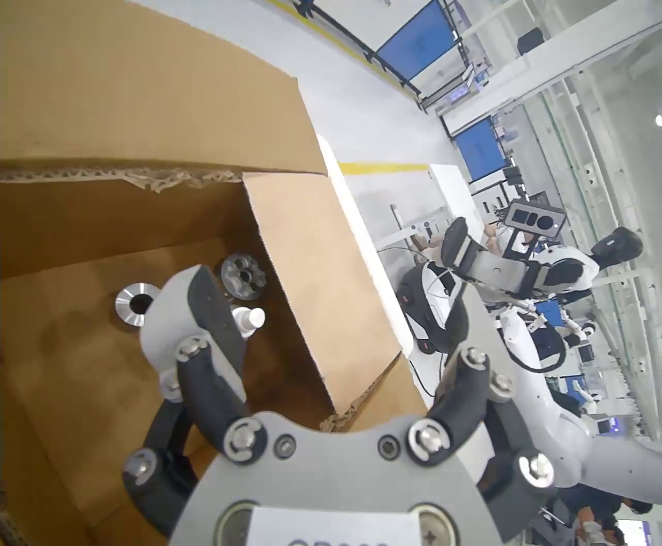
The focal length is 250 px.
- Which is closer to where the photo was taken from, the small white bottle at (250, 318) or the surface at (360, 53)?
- The small white bottle at (250, 318) is closest.
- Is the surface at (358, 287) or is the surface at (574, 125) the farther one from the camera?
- The surface at (574, 125) is the more distant one.
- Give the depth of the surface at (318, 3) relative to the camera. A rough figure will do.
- Looks like 2.3 m.
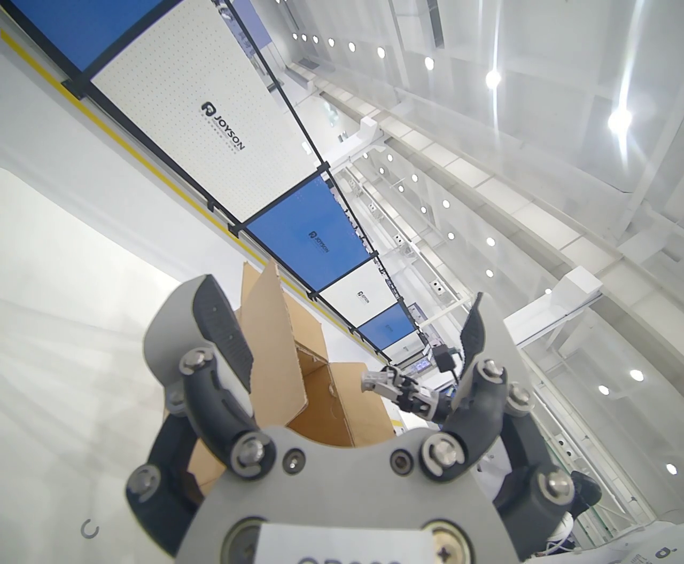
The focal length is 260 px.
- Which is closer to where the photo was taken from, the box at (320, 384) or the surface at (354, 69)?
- The box at (320, 384) is closest.
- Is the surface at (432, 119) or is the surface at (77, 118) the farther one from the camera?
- The surface at (432, 119) is the more distant one.
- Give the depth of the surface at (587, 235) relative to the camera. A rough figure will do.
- Looks like 6.8 m.
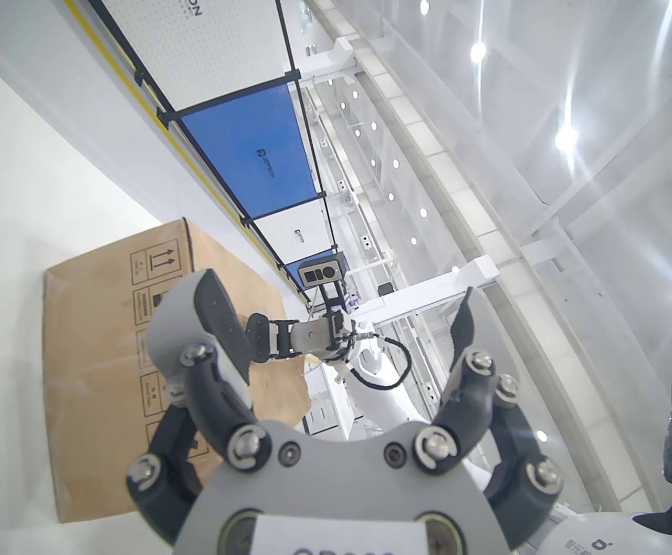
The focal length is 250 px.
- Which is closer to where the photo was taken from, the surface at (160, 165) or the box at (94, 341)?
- The box at (94, 341) is closest.
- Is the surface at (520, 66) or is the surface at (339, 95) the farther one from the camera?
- The surface at (339, 95) is the more distant one.
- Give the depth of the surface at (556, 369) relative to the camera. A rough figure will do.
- Looks like 3.9 m.
